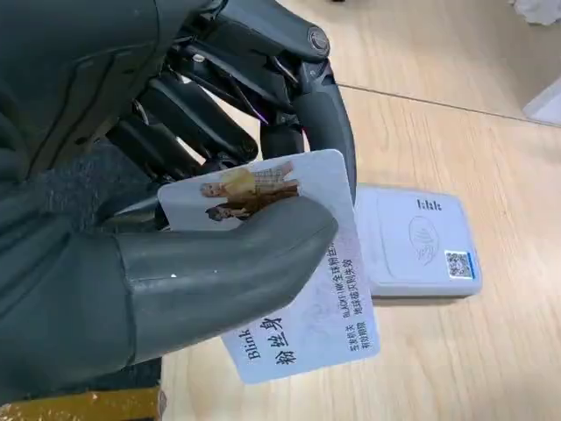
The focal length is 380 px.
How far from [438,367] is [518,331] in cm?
9.7

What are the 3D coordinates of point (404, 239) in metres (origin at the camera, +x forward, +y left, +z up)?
(0.292, -0.097, -0.023)

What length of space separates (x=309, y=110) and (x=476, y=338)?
26.2 cm

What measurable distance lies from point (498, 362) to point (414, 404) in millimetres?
91

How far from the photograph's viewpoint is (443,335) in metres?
0.296

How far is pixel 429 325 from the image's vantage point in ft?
0.971

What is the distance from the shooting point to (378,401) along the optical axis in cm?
26.0

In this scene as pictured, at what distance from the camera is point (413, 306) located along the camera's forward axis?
0.299 meters

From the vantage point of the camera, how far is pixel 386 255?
0.927 ft

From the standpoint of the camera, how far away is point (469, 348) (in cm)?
29.8

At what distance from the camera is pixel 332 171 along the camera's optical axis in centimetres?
12.4

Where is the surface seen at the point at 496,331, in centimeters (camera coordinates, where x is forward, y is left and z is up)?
(31.2, -18.5, -10.4)

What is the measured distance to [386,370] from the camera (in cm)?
27.1

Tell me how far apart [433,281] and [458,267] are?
0.028 meters

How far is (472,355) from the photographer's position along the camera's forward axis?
29.6 centimetres

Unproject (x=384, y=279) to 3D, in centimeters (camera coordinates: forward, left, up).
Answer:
(27.5, -7.6, -5.1)

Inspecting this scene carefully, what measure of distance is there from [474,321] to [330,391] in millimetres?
145
